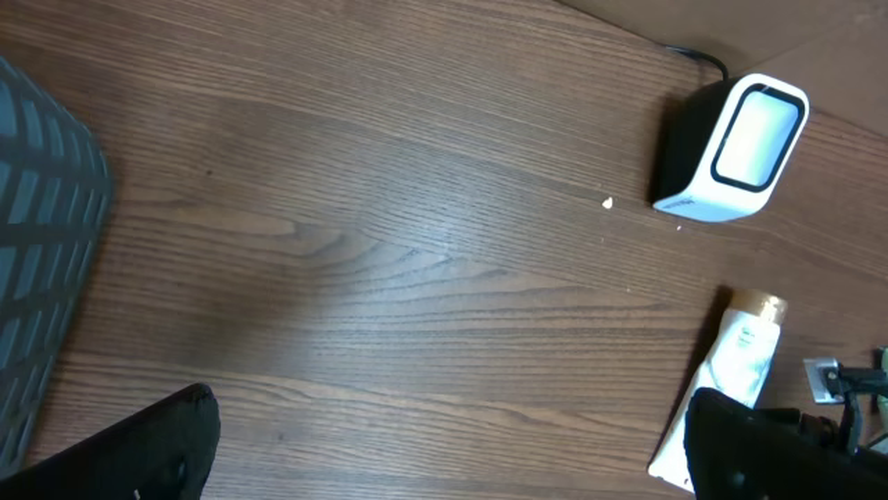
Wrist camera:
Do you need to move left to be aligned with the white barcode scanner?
Nope.
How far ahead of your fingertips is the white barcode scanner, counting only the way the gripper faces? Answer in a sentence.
For the fingertips to be even with the white barcode scanner, the arm must advance 0.319 meters.
